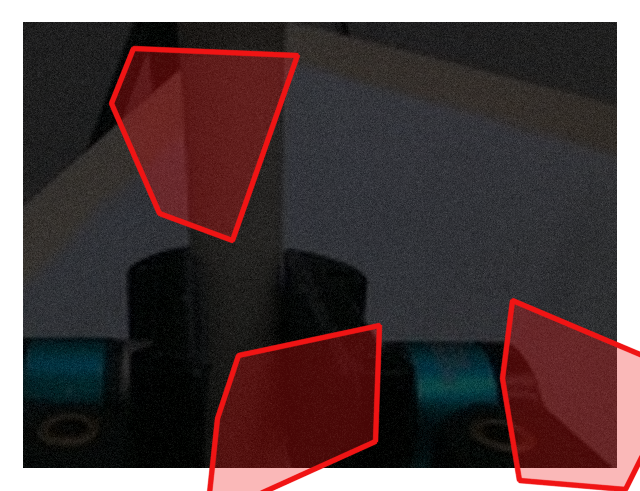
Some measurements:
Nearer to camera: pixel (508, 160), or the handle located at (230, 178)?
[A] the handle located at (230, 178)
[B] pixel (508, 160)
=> [A]
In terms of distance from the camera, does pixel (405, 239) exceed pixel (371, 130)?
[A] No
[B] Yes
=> [A]
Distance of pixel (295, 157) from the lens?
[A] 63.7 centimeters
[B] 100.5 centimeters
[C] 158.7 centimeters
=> [A]
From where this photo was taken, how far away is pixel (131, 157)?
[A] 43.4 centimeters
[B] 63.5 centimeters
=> [B]
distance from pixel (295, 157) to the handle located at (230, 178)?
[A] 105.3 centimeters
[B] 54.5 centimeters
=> [B]
